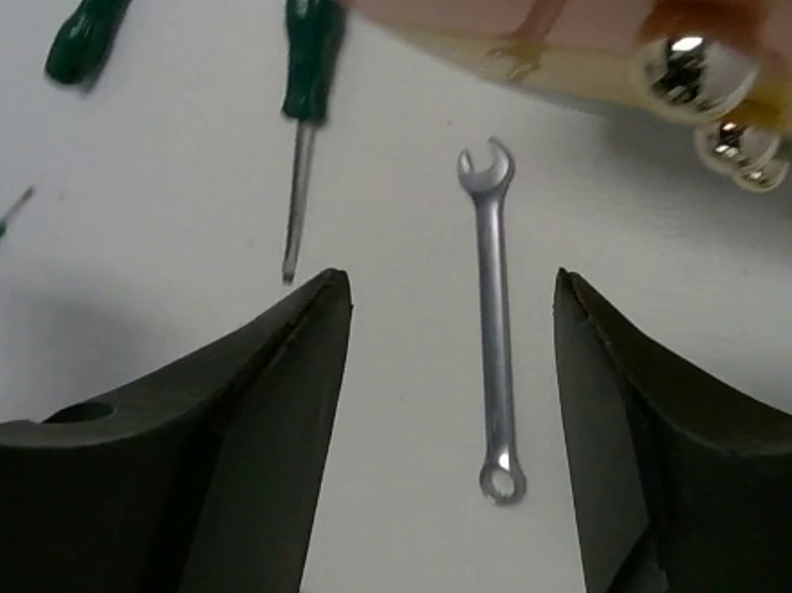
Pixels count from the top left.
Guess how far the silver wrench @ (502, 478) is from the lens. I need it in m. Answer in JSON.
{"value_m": 0.37}

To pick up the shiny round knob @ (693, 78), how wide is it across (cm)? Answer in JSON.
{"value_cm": 2}

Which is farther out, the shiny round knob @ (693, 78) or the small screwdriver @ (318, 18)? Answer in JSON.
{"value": "small screwdriver"}

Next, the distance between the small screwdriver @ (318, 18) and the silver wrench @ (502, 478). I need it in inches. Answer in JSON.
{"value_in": 11}

